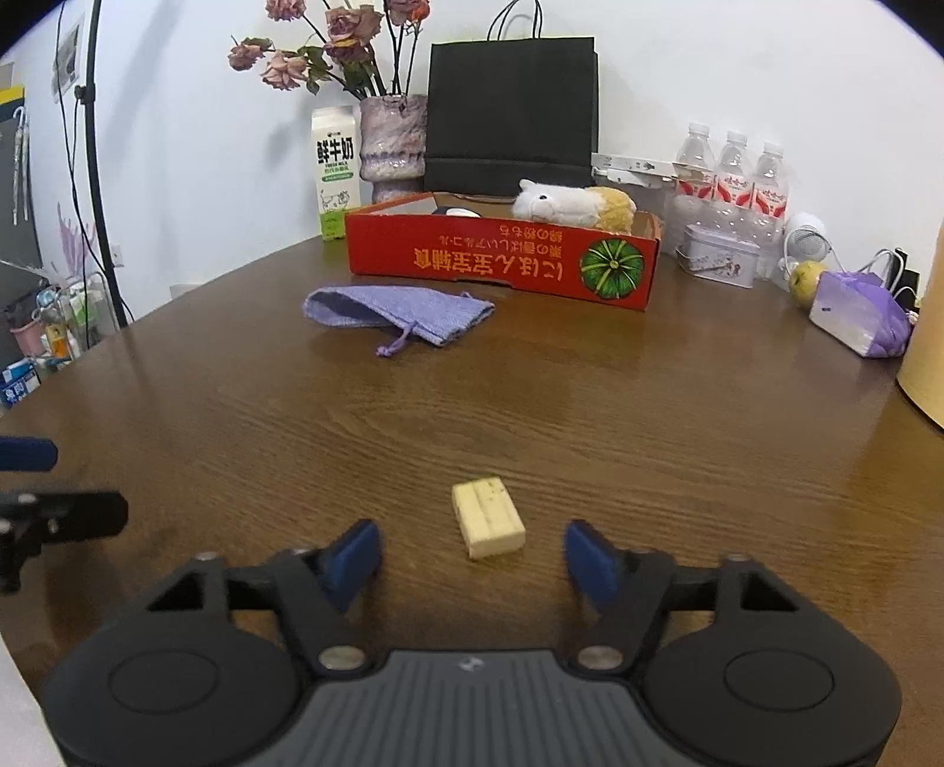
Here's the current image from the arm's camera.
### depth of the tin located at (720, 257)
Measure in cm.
roughly 48.8cm

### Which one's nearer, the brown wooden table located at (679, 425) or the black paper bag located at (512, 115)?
the brown wooden table

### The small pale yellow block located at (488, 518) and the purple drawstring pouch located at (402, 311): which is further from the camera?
the purple drawstring pouch

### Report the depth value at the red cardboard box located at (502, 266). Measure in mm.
roughly 405mm

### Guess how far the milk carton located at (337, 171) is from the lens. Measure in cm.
roughly 59.7cm

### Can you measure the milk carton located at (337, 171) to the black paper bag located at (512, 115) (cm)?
roughly 29.0cm

